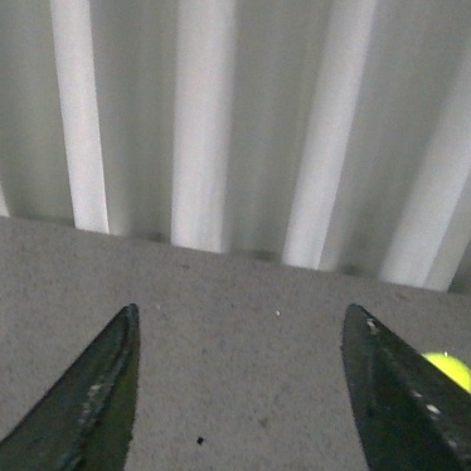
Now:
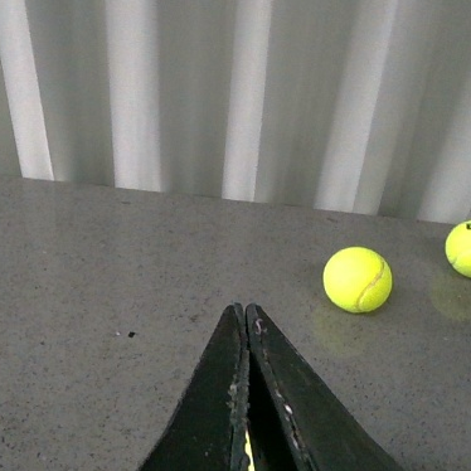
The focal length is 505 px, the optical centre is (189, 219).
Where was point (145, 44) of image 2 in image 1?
[216, 111]
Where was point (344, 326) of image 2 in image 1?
hidden
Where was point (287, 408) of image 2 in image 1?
on the gripper
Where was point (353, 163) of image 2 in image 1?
[429, 240]
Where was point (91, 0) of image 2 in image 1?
[162, 63]
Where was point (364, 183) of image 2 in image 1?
[439, 260]
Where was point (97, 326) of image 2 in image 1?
[164, 429]
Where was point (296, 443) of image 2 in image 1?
on the gripper
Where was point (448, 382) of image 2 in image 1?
out of view
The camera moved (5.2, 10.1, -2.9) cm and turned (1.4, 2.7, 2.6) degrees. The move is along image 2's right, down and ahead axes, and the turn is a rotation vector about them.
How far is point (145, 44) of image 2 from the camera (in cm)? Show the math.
Match in image 1: (216, 111)
Lens distortion: small
With the camera's turn undone = (216, 111) rotated by (-1.4, -2.7, -2.6) degrees = (187, 123)
Shift in y = 123 - 44 = 79 px
Pixels from centre = 123 - 219 = -96 px
Depth = (focal length · move down - pixels from centre · move ahead) / shift = (505 · 10.1 - (-96) · (-2.9)) / 79 = (5100.5 - 278.4) / 79 = 4822.1 / 79 = 61.0 cm
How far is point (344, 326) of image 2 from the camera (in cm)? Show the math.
Match in image 1: hidden, so can't triangulate
Estimated depth ≈ 49.3 cm
